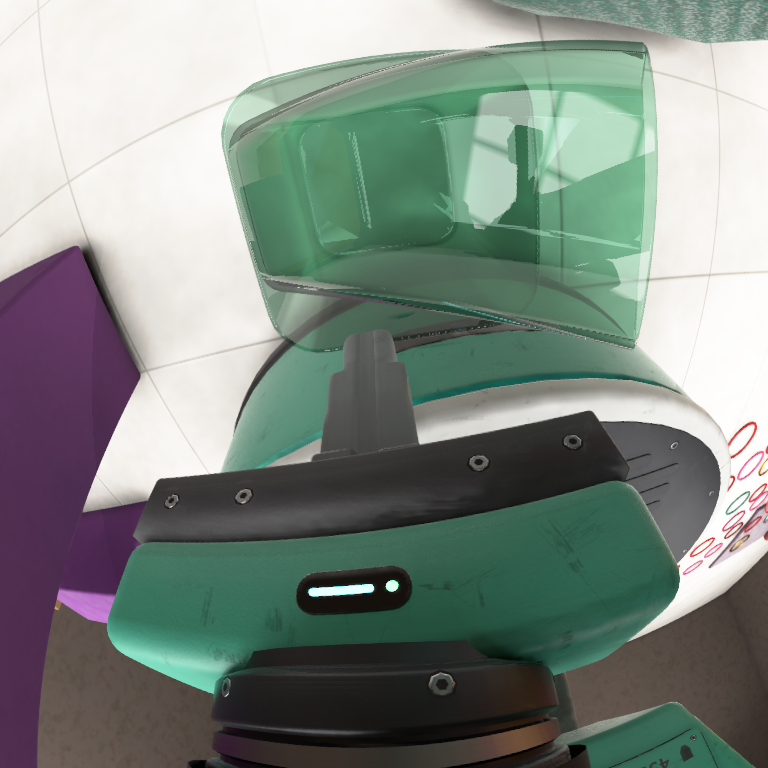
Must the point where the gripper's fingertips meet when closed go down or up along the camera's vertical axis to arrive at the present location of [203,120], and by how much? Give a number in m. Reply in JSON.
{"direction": "up", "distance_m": 0.255}

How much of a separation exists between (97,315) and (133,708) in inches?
82.48

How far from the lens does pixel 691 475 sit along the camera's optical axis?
0.21m

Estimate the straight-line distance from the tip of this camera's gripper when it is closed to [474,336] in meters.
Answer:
0.09

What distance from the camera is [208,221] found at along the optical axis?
34.6cm

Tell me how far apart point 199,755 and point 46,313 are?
2.71 m

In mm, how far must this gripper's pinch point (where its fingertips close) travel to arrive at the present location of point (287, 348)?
196

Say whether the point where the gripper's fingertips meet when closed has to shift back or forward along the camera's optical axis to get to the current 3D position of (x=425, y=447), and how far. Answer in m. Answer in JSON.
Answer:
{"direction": "back", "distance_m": 0.086}

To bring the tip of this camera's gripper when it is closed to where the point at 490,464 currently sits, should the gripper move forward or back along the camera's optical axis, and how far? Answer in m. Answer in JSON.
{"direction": "back", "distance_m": 0.094}

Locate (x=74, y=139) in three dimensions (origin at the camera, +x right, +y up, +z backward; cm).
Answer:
(-36.4, 28.7, -25.9)

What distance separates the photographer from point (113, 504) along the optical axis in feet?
2.05

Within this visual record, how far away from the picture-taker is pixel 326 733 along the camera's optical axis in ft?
0.10

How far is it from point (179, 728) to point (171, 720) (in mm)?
96

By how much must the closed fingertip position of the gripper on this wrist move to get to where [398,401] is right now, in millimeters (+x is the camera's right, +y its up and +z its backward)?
(10, -20, 51)

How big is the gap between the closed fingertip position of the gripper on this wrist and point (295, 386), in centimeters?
11.2

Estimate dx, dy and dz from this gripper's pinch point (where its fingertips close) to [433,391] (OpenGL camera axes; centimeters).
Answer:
(3.1, -1.8, -2.3)

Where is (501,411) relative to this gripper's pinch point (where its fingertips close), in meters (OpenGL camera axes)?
(0.060, -0.027, -0.001)

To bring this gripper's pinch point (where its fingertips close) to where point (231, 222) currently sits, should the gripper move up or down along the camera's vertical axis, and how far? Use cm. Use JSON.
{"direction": "up", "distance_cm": 15.9}

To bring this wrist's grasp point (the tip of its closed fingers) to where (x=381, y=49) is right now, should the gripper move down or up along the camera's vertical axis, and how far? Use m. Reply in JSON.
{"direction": "up", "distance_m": 0.308}

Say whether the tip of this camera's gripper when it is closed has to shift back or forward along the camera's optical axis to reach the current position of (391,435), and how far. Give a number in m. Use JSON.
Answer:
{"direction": "back", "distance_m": 0.063}
